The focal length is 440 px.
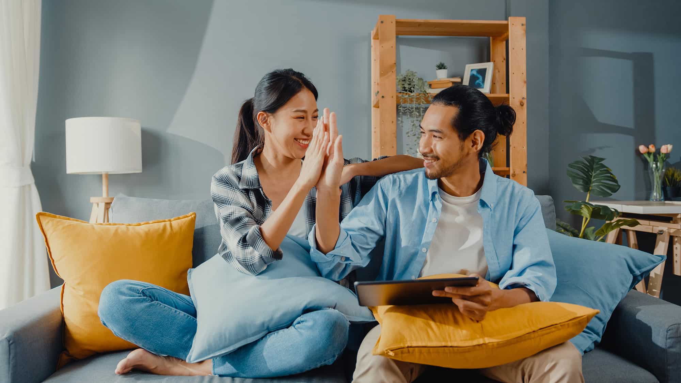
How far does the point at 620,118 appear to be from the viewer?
11.5ft

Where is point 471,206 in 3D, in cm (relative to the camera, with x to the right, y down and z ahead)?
(44, 5, 147)

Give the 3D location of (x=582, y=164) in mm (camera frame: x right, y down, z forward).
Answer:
(1685, -187, 3059)

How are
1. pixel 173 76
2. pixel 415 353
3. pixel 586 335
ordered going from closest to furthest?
pixel 415 353 → pixel 586 335 → pixel 173 76

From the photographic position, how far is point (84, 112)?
3.12 metres

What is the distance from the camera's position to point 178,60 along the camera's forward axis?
10.5 ft

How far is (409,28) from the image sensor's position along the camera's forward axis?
10.2 feet

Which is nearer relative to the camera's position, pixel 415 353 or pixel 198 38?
pixel 415 353

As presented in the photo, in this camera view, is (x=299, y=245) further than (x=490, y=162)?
No

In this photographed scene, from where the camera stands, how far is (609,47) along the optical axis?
3.51m

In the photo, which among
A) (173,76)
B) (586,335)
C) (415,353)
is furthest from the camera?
(173,76)

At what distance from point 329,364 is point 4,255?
2.34 metres

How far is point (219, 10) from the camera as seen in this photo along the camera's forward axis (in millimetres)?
3219

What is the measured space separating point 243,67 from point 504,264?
252cm

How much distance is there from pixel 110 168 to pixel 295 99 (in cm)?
166

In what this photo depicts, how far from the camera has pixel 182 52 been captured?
3.21 metres

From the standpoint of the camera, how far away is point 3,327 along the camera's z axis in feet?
3.81

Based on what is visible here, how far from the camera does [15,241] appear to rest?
2574 mm

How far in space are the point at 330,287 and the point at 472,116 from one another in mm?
731

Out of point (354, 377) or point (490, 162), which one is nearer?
point (354, 377)

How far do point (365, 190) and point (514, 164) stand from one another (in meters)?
1.79

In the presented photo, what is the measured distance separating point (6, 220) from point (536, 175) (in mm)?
3592

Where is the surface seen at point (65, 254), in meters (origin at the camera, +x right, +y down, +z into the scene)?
(-0.91, 0.21, 1.46)
